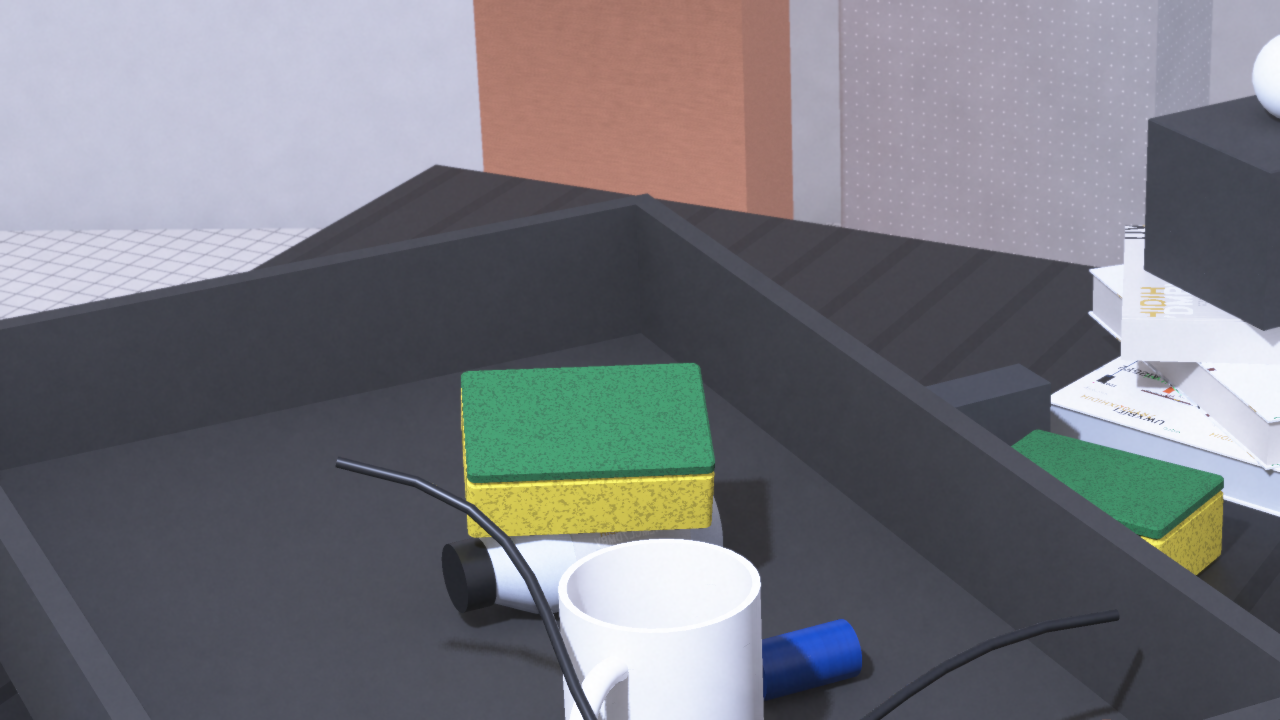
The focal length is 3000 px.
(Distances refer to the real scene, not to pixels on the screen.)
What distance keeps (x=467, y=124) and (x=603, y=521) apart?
2489mm

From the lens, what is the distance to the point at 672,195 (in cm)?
255.8

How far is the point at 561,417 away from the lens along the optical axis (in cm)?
126.4

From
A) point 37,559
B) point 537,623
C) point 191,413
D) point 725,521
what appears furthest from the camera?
point 191,413

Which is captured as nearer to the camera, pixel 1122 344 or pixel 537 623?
pixel 537 623

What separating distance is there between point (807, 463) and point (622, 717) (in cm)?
33.1

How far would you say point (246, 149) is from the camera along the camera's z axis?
12.301 feet

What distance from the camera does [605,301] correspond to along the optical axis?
1.56 m

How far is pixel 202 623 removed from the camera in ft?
4.26

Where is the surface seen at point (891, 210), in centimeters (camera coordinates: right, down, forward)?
(24.2, -14.4, 289.2)

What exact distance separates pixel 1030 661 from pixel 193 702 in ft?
1.13

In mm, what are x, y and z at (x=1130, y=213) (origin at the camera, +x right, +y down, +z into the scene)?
(452, -135, 2768)

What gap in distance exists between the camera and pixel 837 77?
11.985ft

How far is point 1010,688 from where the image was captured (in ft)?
4.00

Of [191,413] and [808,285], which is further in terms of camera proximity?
[808,285]

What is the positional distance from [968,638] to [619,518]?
6.09 inches

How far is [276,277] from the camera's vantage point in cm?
147.7
